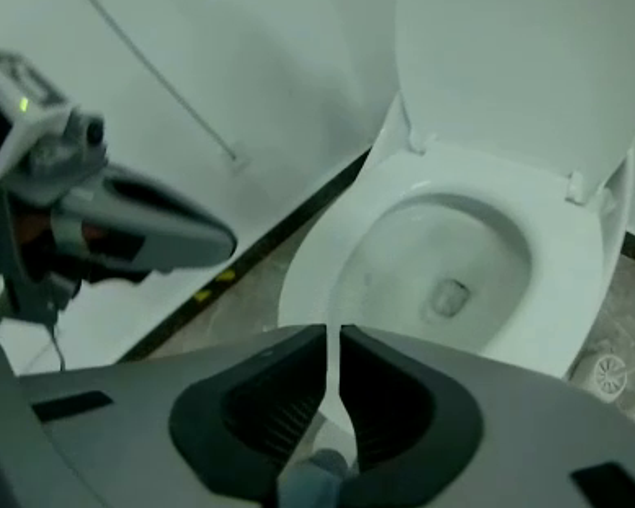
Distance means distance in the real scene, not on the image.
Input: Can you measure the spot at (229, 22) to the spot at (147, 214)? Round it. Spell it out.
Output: seventy-seven centimetres
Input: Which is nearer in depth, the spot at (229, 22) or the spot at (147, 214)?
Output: the spot at (147, 214)
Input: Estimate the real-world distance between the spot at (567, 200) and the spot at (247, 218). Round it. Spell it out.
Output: ninety-one centimetres
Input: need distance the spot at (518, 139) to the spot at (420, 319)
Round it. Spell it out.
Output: thirty-eight centimetres
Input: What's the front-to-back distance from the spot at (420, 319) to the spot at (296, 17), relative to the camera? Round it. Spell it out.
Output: eleven centimetres
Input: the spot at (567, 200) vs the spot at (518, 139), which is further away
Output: the spot at (518, 139)
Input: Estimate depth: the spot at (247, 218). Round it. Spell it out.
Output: ninety-one centimetres
